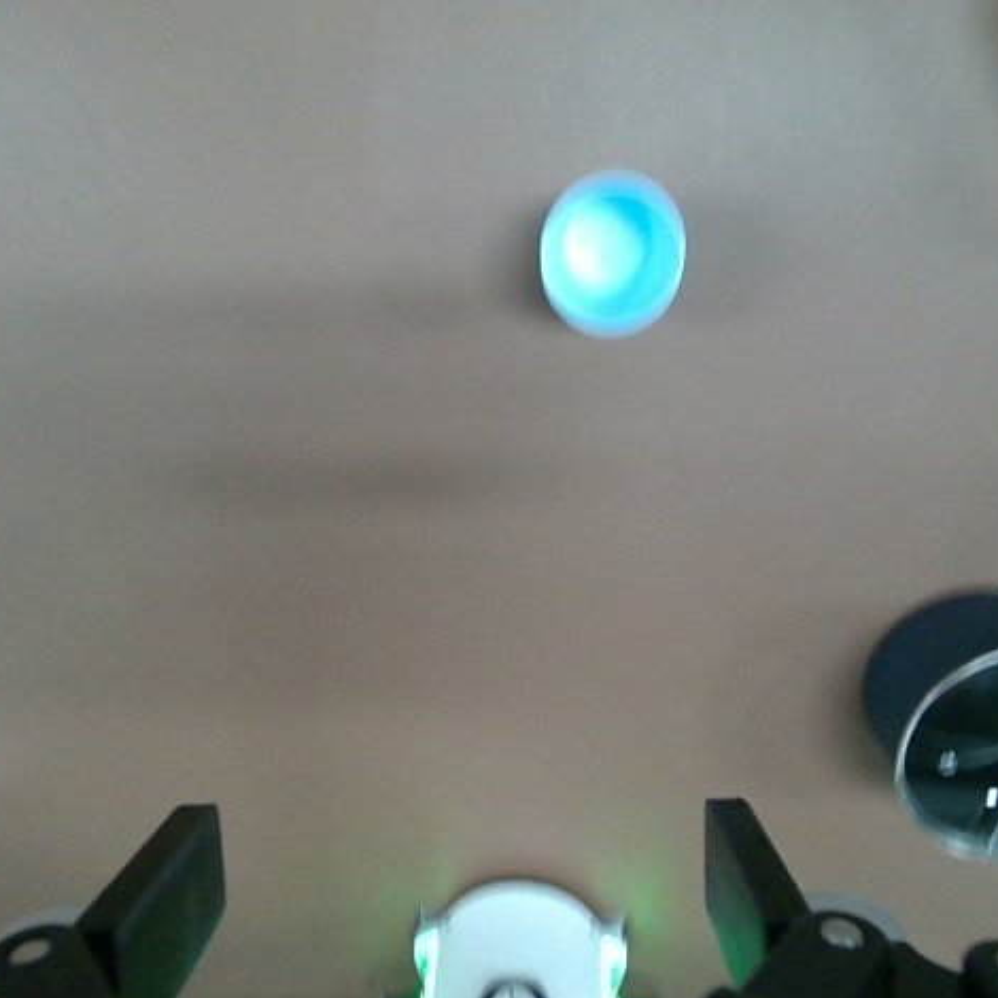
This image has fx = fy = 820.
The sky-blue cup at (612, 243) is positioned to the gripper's right.
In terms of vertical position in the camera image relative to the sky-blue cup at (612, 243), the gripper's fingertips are further down.
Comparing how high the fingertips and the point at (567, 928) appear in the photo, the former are higher.
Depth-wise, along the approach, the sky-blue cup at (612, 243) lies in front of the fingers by 34.7 centimeters.
